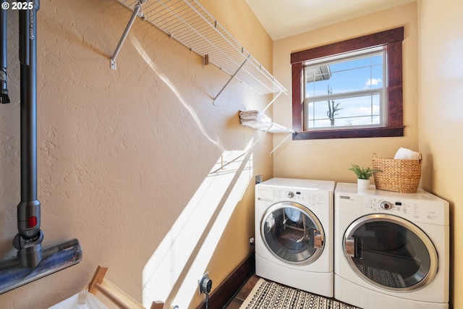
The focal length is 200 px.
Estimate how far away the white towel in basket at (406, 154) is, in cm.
172.7
